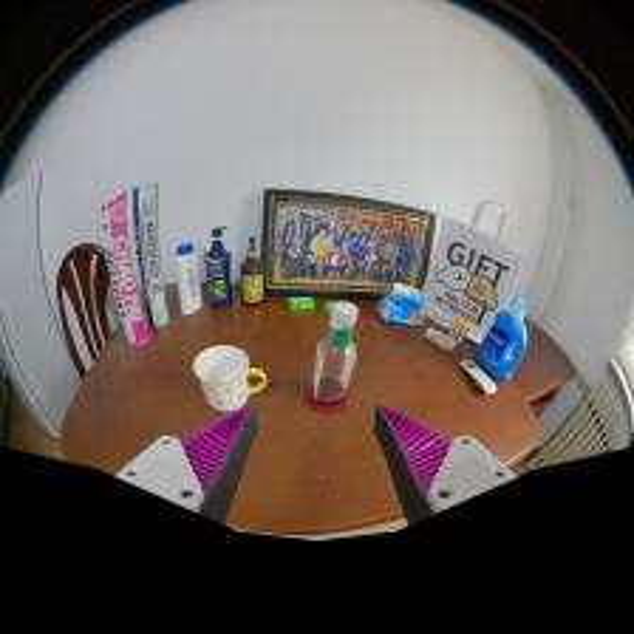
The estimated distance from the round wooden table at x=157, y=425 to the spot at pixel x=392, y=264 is 83.7cm.
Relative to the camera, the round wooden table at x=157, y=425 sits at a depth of 34.4cm.
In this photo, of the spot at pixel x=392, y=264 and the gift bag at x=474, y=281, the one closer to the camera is the gift bag at x=474, y=281.
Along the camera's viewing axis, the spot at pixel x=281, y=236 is 74.4cm out.
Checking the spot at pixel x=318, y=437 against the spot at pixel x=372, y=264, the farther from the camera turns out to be the spot at pixel x=372, y=264.
